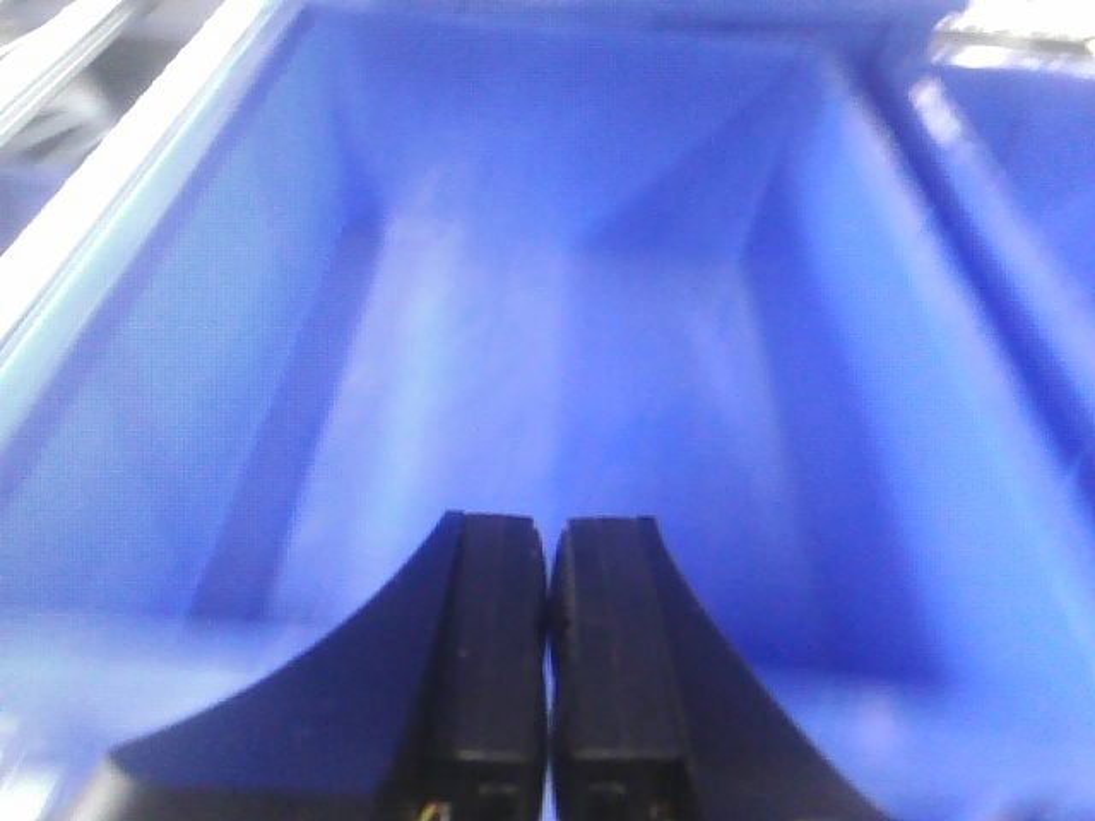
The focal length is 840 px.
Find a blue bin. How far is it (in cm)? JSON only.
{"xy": [544, 272], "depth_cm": 61.6}
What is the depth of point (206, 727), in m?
0.068
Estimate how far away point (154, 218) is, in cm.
34.7
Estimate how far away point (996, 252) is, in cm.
38.2
